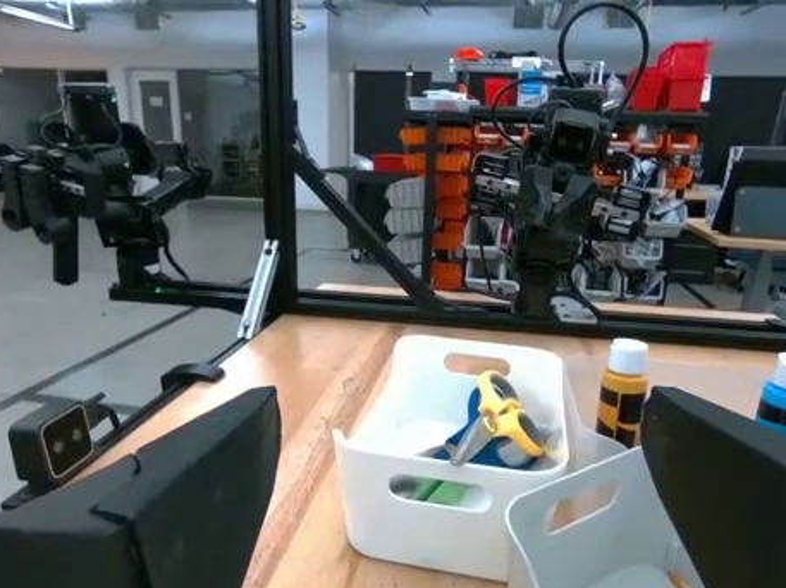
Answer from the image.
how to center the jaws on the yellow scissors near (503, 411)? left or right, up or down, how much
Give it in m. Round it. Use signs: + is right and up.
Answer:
(0.06, -0.16)
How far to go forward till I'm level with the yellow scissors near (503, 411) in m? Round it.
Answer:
0.26
